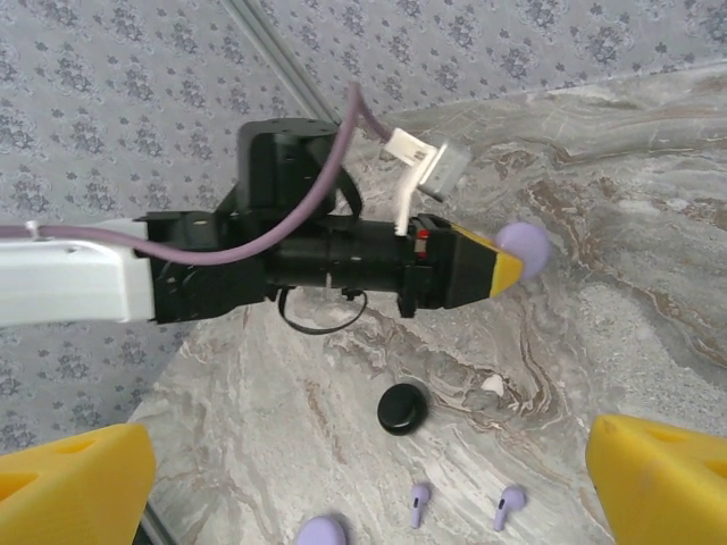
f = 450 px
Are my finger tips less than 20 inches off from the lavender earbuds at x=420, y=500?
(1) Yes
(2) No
1
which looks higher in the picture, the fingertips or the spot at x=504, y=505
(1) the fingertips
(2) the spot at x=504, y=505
1
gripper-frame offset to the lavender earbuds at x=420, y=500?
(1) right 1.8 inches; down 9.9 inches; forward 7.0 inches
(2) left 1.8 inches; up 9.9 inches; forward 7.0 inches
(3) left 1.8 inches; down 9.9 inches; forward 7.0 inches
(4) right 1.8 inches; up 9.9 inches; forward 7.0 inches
1
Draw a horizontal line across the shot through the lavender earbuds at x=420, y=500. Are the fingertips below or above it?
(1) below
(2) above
2
